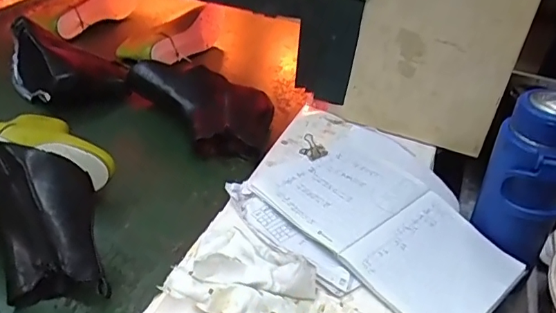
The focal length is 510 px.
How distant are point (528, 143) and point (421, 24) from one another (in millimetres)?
210

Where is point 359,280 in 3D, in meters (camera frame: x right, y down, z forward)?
(0.092, 0.139, 0.567)

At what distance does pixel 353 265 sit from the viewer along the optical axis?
57.5 cm

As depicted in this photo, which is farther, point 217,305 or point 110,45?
point 110,45

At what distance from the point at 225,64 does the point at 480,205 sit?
2.114ft

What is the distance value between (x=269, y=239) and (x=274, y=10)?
0.368 meters

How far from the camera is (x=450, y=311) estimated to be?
551 mm

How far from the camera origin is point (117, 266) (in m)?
0.601

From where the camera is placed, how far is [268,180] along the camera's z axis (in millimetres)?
684

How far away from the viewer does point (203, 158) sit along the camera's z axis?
79.5 cm

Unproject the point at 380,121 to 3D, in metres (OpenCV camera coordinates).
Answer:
(0.171, -0.058, 0.846)

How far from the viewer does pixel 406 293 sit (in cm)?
56.0

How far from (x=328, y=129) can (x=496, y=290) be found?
0.353m

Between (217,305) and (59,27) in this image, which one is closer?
(217,305)

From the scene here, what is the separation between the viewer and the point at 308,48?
789mm

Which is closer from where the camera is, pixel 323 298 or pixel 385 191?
pixel 323 298

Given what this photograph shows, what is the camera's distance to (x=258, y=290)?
1.686 ft

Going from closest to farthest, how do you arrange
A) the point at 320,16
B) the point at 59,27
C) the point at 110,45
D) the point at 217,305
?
the point at 217,305
the point at 320,16
the point at 59,27
the point at 110,45

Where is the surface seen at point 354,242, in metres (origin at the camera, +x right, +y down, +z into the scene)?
(0.090, 0.101, 0.596)

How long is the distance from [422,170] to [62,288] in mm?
506

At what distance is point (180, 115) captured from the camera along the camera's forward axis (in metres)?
0.840

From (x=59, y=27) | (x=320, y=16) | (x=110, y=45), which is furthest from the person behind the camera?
(x=110, y=45)
